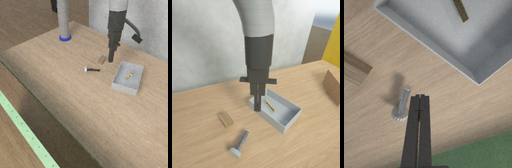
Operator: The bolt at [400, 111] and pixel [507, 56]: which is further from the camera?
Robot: the bolt at [400, 111]
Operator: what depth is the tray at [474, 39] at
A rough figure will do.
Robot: 19 cm
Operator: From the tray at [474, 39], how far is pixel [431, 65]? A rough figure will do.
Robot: 9 cm
